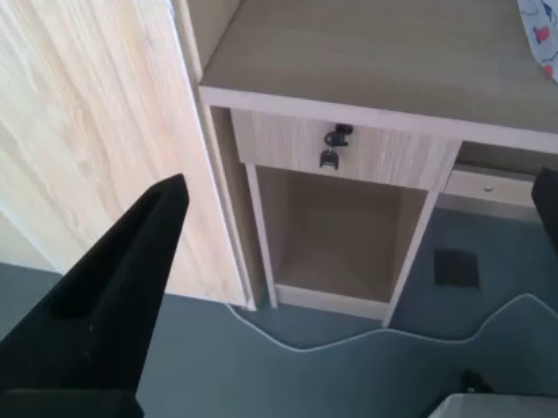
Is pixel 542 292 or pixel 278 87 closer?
pixel 278 87

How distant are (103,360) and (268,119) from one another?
1.652ft

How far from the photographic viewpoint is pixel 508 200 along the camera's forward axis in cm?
60.1

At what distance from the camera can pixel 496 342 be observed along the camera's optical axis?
1.05m

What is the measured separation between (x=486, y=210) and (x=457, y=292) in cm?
28.8

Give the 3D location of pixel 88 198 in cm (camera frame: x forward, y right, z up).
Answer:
(79.7, -32.6, 1.8)

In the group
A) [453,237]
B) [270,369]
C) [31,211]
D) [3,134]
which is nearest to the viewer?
[3,134]

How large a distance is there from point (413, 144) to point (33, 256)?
0.90 meters

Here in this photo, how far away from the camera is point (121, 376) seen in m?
0.10

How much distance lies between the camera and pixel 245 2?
2.130ft

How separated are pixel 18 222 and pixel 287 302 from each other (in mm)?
605

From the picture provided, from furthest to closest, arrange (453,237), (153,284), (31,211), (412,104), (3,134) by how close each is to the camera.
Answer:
(453,237), (31,211), (3,134), (412,104), (153,284)

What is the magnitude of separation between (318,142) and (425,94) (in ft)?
0.48

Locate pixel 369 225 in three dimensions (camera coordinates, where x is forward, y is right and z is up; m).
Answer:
(1.105, 0.227, -0.042)

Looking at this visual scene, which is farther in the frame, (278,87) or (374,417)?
(374,417)

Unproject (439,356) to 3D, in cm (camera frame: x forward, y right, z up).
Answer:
(104.4, 38.6, -35.6)

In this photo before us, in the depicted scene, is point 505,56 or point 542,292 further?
point 542,292

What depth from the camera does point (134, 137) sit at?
0.64m

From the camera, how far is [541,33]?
21.55 inches

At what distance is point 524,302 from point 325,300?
529 mm

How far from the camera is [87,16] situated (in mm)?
497

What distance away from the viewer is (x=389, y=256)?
3.448 feet

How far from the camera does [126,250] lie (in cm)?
10.4
